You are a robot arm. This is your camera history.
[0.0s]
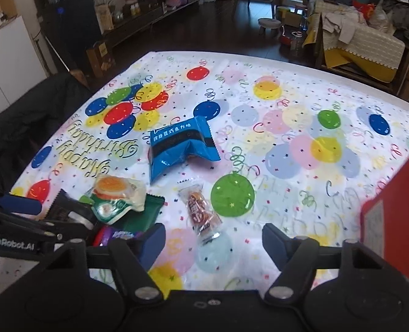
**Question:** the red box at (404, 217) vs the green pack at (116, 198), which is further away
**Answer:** the green pack

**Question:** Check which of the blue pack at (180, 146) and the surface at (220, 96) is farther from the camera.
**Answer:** the surface at (220, 96)

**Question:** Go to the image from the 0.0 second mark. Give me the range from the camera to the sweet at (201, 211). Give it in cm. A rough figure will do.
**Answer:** 21cm

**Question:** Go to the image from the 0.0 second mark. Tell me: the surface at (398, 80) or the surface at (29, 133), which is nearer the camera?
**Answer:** the surface at (29, 133)

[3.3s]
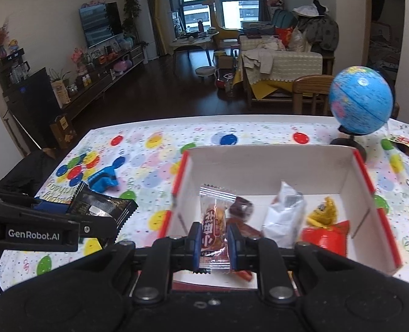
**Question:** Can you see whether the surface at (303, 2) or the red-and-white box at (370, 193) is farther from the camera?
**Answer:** the surface at (303, 2)

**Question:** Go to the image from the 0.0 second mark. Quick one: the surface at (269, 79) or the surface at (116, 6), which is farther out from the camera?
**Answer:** the surface at (116, 6)

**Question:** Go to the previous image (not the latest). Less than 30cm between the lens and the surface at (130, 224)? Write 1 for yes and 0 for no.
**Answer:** 1

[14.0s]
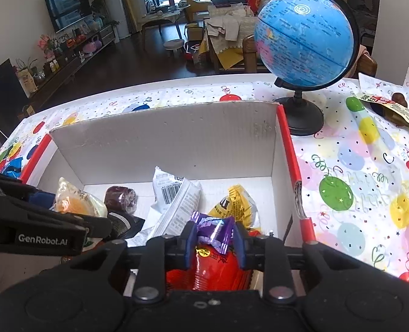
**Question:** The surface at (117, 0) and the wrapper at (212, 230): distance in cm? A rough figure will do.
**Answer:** 486cm

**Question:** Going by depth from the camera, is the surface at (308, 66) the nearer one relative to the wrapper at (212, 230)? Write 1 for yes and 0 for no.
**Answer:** 0

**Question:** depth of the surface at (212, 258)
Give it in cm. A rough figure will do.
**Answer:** 15cm

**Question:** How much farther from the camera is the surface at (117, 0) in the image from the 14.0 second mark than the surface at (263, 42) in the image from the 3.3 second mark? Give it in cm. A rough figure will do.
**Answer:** 128cm

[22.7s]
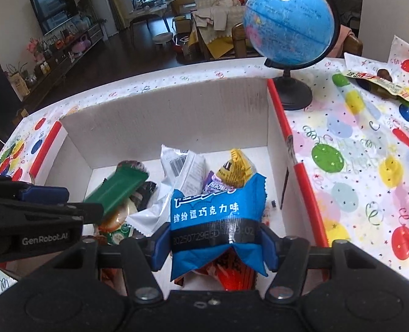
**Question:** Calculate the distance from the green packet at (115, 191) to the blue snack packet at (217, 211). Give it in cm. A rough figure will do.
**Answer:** 16cm

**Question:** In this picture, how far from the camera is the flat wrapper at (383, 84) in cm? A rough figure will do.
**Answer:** 31cm

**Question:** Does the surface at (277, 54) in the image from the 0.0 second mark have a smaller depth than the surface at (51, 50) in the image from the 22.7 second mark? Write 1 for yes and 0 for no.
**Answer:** 1

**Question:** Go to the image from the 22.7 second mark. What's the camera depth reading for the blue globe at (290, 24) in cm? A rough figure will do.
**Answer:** 23cm

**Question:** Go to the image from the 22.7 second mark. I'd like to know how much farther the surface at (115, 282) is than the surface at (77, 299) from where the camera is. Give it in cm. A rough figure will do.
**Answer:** 17cm

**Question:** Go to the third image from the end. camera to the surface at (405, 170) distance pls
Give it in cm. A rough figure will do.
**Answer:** 35cm

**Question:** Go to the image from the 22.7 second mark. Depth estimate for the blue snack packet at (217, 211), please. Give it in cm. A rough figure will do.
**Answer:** 12cm

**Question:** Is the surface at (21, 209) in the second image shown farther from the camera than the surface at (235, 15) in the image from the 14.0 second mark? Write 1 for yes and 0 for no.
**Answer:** 0

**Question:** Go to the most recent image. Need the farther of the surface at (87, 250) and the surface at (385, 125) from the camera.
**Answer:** the surface at (385, 125)

